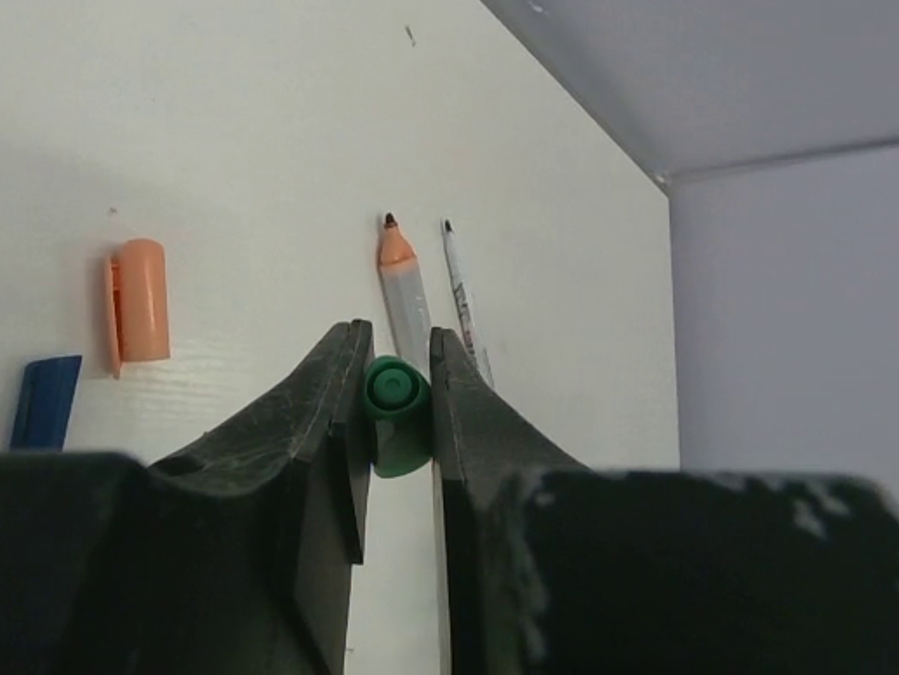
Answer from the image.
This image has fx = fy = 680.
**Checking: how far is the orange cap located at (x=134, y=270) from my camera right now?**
21.7 centimetres

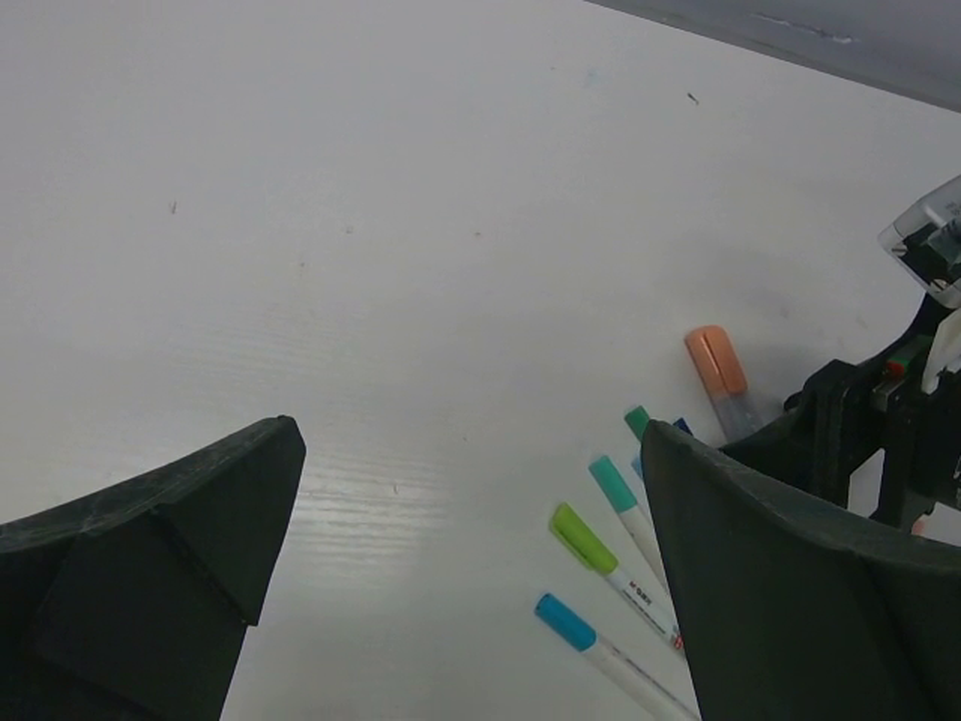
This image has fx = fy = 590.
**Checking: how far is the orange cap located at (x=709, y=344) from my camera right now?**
36.0 centimetres

